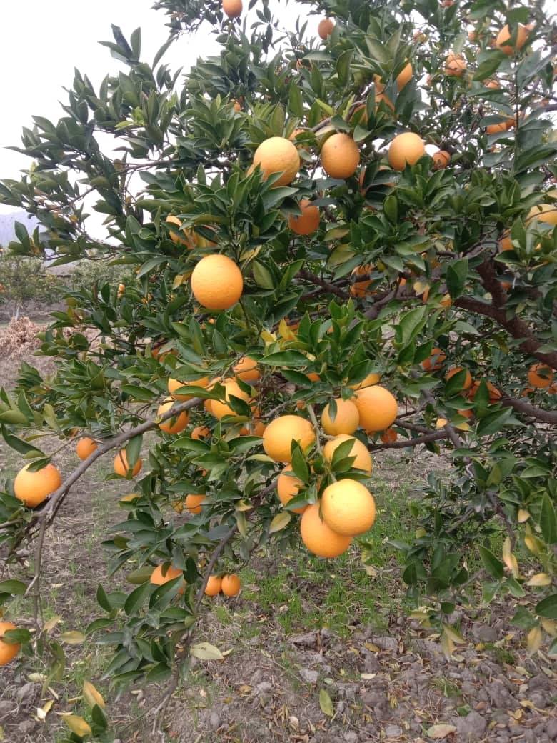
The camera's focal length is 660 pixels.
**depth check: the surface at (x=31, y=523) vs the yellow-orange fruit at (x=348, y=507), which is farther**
The surface at (x=31, y=523)

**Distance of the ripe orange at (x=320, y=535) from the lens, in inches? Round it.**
Around 35 in

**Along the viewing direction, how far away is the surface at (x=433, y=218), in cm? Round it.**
Around 108 cm

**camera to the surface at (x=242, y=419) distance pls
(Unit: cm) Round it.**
Around 99 cm

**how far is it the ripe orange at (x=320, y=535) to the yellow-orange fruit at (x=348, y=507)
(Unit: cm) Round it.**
Around 9 cm

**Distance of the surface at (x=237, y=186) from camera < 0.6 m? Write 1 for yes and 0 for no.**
0

